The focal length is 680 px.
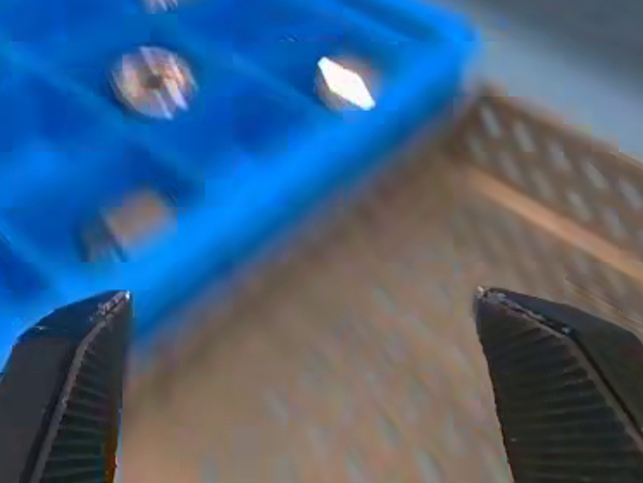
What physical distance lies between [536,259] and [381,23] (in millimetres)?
106

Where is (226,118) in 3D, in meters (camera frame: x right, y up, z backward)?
(-0.035, 0.045, -0.247)

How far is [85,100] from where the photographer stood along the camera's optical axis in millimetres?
221

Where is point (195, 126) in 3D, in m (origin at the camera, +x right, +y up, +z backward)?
(-0.044, 0.040, -0.237)

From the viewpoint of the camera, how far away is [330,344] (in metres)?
0.22

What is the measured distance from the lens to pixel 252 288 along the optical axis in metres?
0.22

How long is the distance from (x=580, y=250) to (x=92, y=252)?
7.08 inches

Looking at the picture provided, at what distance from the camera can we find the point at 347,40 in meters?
0.27

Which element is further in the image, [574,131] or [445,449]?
[574,131]

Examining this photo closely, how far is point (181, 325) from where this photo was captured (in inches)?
7.68

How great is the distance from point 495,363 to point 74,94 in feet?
0.57

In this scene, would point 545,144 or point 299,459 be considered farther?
point 545,144

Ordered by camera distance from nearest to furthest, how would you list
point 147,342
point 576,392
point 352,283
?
point 576,392 → point 147,342 → point 352,283

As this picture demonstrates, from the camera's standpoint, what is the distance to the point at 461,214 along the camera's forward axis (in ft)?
0.89

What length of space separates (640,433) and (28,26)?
26.5cm

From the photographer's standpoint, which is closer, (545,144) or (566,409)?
(566,409)

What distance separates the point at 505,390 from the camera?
0.10 m

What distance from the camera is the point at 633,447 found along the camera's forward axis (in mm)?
71

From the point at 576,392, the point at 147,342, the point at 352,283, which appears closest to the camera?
the point at 576,392

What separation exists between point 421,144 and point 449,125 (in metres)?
0.01

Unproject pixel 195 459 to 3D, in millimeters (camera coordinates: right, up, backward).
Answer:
(-34, -59, -181)

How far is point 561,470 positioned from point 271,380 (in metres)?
0.13

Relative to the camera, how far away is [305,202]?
0.701ft
